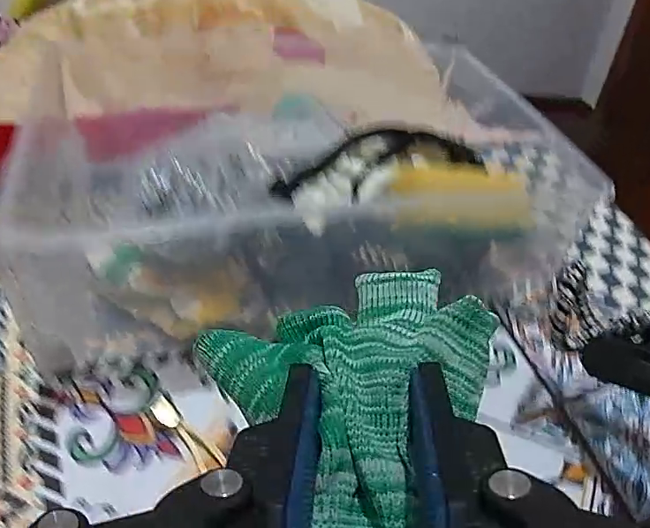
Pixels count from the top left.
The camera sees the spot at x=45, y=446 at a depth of 17.9 centimetres.
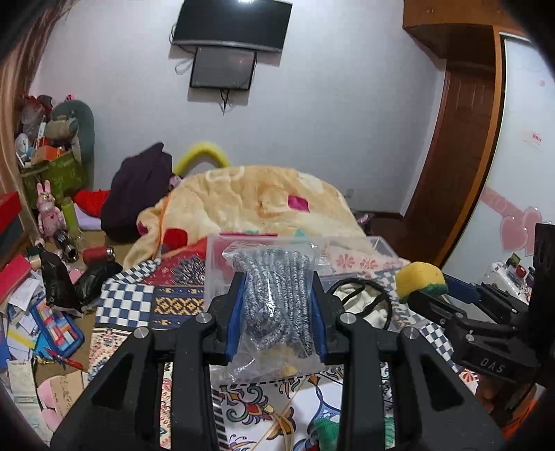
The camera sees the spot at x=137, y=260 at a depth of 45.4 centimetres.
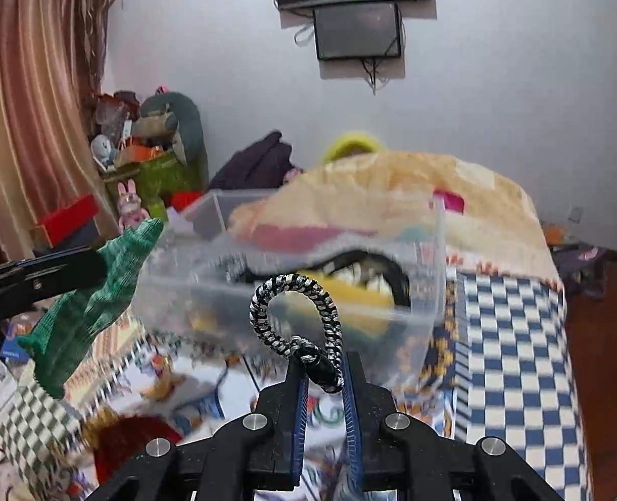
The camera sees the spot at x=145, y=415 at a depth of 19.2 centimetres.
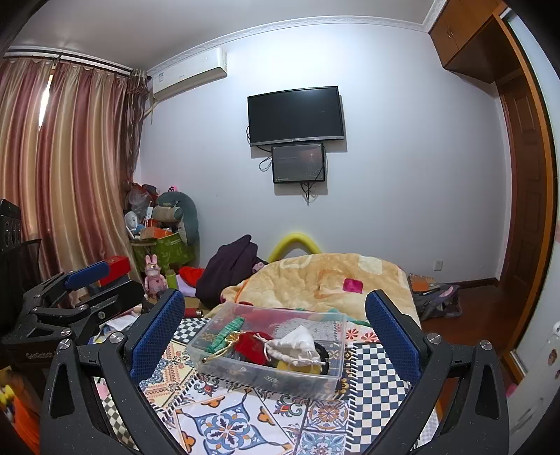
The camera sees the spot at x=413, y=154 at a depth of 134.7 centimetres.
